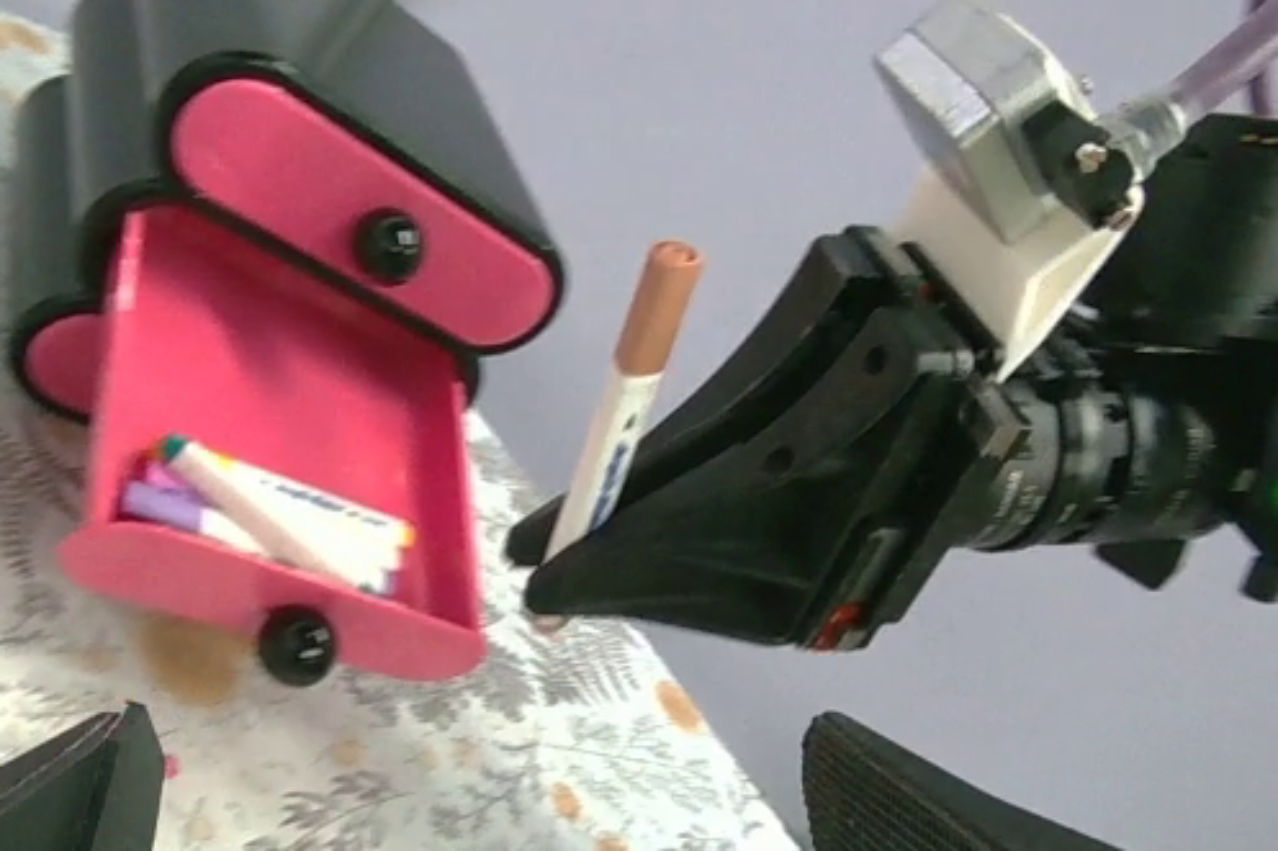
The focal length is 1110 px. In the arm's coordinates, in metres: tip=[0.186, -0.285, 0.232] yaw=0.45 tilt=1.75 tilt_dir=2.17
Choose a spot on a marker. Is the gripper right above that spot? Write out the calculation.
Marker: at (672, 263)
Where the gripper would land: below the picture
Error right in the picture ≈ 0.022 m
Error up in the picture ≈ 0.128 m
Picture right, in the arm's axes = (cos(yaw), sin(yaw)) = (cos(0.45), sin(0.45)) = (0.900, 0.435)
Picture up, in the arm's axes = (-sin(yaw), cos(yaw)) = (-0.435, 0.900)
Move = error right × picture right + error up × picture up = 0.022 × (0.900, 0.435) + 0.128 × (-0.435, 0.900) = (-0.036, 0.125) m
Goal = tip + move = (0.186, -0.285) + (-0.036, 0.125) = (0.150, -0.160) m
Distance to move = √((-0.036)² + 0.125²) = 0.130 m
Lined up (within 0.02 m)? 0.130 ≥ 0.02, so no
